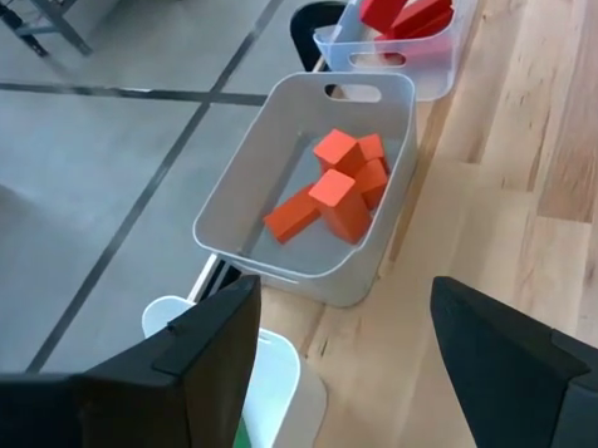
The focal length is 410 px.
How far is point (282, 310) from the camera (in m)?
0.353
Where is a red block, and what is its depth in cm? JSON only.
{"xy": [371, 15], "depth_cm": 39.1}
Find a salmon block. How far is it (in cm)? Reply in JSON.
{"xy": [293, 216], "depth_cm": 38.2}
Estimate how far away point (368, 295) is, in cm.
33.4
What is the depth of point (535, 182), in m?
0.336
